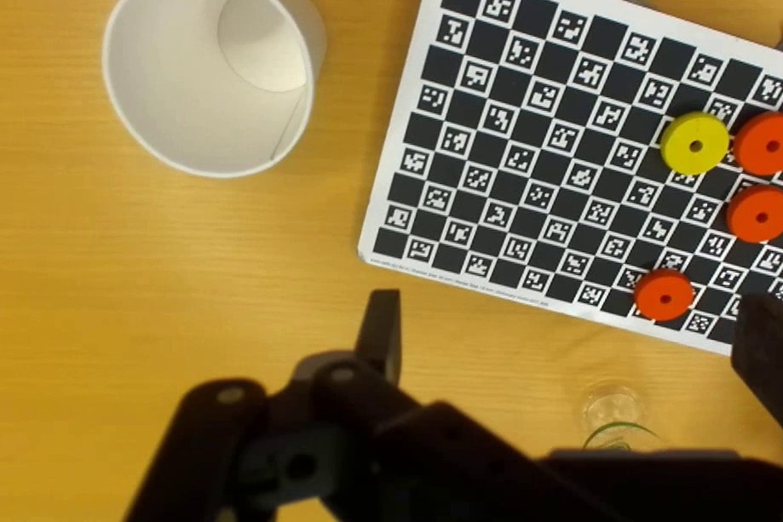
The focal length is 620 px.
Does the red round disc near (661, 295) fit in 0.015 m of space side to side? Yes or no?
No.
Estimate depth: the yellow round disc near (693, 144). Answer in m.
Approximately 0.364 m.
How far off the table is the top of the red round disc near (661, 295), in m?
Approximately 0.021 m.
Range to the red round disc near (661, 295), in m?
Approximately 0.407 m.
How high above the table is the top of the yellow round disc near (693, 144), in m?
Approximately 0.027 m.
